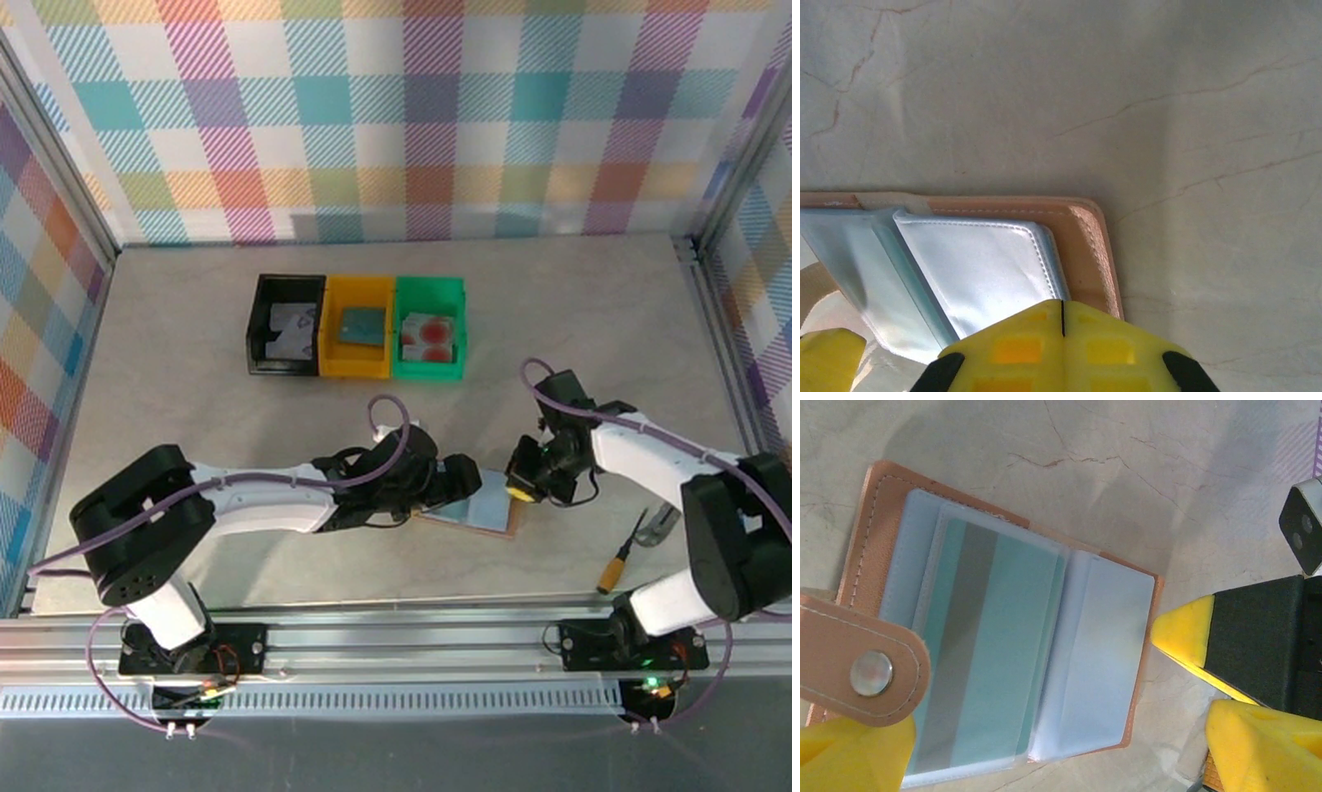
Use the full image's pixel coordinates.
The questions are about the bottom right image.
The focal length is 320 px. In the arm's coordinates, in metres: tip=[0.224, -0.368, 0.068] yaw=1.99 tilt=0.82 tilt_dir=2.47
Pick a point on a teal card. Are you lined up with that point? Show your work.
Teal card: pixel (992, 645)
Where the gripper would land, going straight down: (991, 684)
Offset right in the image ≈ 0.001 m
Offset up in the image ≈ 0.015 m
Image right, in the arm's axes = (cos(yaw), sin(yaw)) = (cos(1.99), sin(1.99)) = (-0.407, 0.913)
Image up, in the arm's axes = (-sin(yaw), cos(yaw)) = (-0.913, -0.407)
Move = offset right · image right + offset up · image up = 0.001 · (-0.407, 0.913) + 0.015 · (-0.913, -0.407) = (-0.014, -0.005) m
Target = tip + move = (0.224, -0.368) + (-0.014, -0.005) = (0.210, -0.373) m
Length of the move = √((-0.014)² + (-0.005)²) = 0.015 m
Lined up (within 0.02 m)? 0.015 < 0.02, so yes
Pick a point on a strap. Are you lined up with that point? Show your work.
Strap: pixel (865, 661)
Where the gripper would land, going straight down: (991, 684)
Offset right in the image ≈ -0.045 m
Offset up in the image ≈ 0.024 m
Image right, in the arm's axes = (cos(yaw), sin(yaw)) = (cos(1.99), sin(1.99)) = (-0.407, 0.913)
Image up, in the arm's axes = (-sin(yaw), cos(yaw)) = (-0.913, -0.407)
Move = offset right · image right + offset up · image up = -0.045 · (-0.407, 0.913) + 0.024 · (-0.913, -0.407) = (-0.004, -0.051) m
Target = tip + move = (0.224, -0.368) + (-0.004, -0.051) = (0.220, -0.419) m
Length of the move = √((-0.004)² + (-0.051)²) = 0.051 m
Lined up (within 0.02 m)? 0.051 ≥ 0.02, so no
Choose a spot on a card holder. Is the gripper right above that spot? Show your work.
Card holder: pixel (881, 522)
Where the gripper would land, going straight down: (991, 684)
Offset right in the image ≈ -0.032 m
Offset up in the image ≈ 0.057 m
Image right, in the arm's axes = (cos(yaw), sin(yaw)) = (cos(1.99), sin(1.99)) = (-0.407, 0.913)
Image up, in the arm's axes = (-sin(yaw), cos(yaw)) = (-0.913, -0.407)
Move = offset right · image right + offset up · image up = -0.032 · (-0.407, 0.913) + 0.057 · (-0.913, -0.407) = (-0.039, -0.052) m
Target = tip + move = (0.224, -0.368) + (-0.039, -0.052) = (0.185, -0.420) m
Length of the move = √((-0.039)² + (-0.052)²) = 0.065 m
Lined up (within 0.02 m)? 0.065 ≥ 0.02, so no
